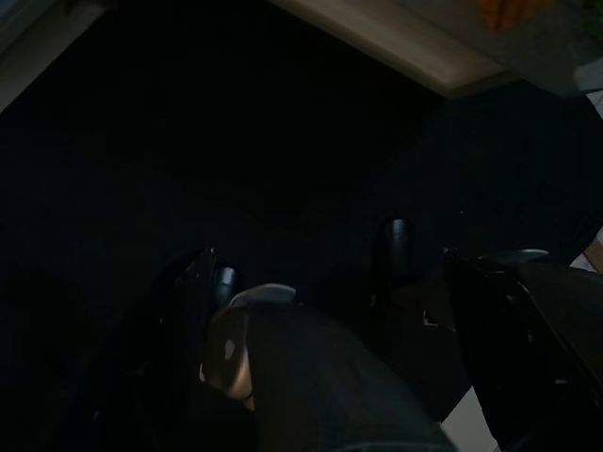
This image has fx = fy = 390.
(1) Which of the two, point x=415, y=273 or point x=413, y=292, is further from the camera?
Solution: point x=415, y=273
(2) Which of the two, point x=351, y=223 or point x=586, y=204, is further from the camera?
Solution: point x=586, y=204
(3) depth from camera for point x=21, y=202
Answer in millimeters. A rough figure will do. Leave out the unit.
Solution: 651
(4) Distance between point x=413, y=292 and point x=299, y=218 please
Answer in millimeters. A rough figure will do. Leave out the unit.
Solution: 246
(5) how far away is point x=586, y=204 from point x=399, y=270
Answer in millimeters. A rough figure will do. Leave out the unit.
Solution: 495
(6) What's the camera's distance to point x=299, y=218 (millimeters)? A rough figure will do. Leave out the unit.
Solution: 731
